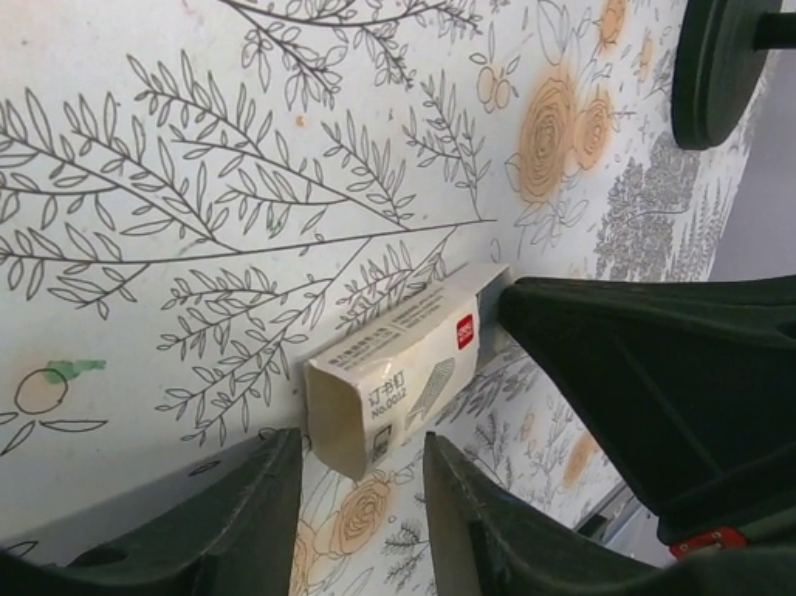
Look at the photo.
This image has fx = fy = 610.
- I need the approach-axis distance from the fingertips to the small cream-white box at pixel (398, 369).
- Something like 13 mm.
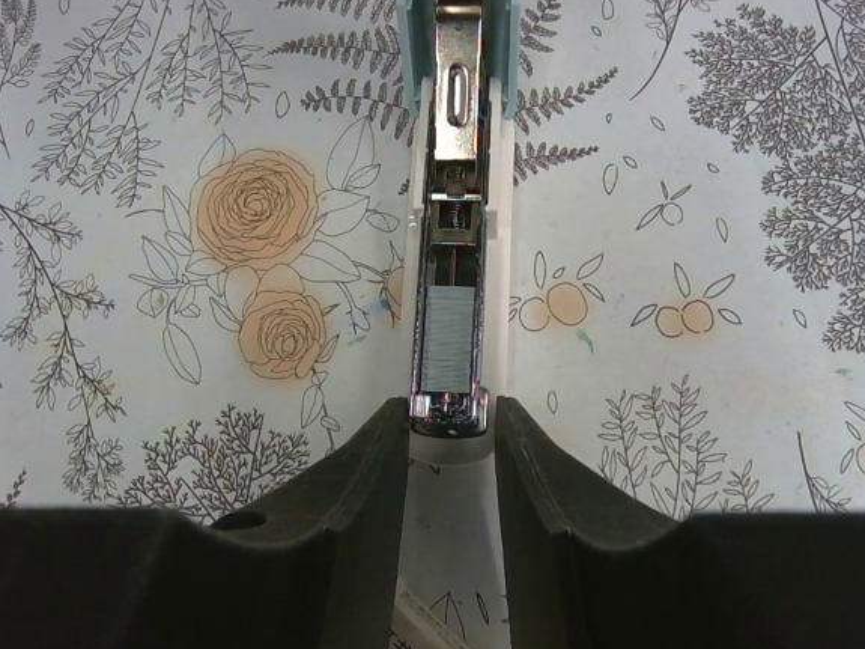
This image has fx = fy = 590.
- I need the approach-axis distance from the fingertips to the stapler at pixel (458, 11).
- Something like 66 mm.
